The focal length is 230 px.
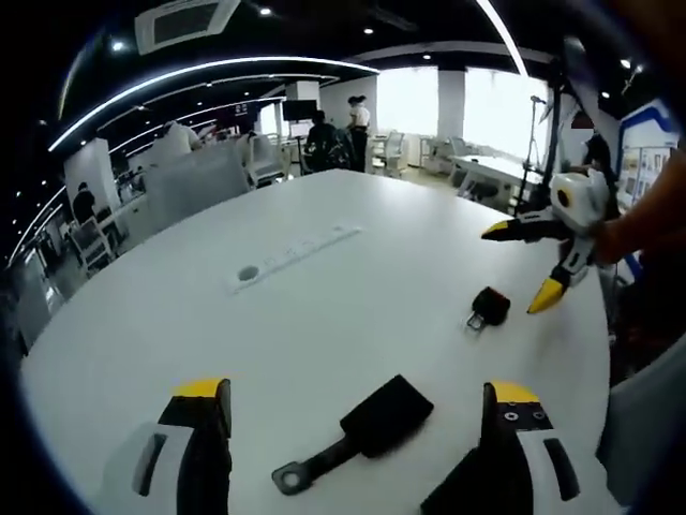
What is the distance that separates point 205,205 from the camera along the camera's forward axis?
2.469 feet

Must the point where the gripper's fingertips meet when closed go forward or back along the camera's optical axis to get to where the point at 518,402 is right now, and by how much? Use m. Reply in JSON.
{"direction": "back", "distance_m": 0.049}

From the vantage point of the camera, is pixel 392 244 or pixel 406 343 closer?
pixel 406 343

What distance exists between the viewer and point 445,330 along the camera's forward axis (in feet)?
0.907

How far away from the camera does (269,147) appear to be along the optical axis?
234.5 centimetres

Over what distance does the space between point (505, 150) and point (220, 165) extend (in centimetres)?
427.0

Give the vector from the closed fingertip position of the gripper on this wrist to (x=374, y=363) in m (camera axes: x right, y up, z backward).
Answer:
(0.021, -0.043, -0.130)

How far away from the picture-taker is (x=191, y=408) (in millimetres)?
64

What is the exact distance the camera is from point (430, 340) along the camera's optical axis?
10.49 inches

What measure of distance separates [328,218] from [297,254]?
180 millimetres

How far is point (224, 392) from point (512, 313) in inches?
14.57

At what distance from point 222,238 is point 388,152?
13.255 feet

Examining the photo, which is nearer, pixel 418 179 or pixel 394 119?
pixel 418 179

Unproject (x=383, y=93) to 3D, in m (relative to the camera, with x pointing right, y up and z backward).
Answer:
(0.681, 4.121, -3.970)

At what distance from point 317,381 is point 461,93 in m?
4.879

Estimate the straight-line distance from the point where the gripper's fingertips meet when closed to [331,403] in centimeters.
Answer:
12.1

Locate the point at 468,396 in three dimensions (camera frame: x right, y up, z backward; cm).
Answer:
(12.6, -13.3, -19.9)

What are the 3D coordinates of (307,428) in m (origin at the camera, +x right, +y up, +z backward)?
(-0.046, -0.152, -0.184)

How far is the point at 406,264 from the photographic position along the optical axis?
1.309ft

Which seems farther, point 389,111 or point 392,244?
point 389,111

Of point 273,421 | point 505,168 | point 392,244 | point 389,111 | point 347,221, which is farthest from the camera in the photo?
point 389,111

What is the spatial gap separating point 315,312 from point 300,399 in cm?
12.9

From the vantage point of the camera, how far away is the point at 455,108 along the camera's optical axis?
317.4cm

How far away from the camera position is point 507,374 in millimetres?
211

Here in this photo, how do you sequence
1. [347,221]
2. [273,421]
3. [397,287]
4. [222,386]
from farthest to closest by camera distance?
[347,221]
[397,287]
[273,421]
[222,386]

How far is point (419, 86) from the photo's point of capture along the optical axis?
3.357 metres

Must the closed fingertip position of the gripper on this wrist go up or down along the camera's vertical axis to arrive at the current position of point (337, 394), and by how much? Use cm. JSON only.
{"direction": "down", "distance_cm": 6.8}
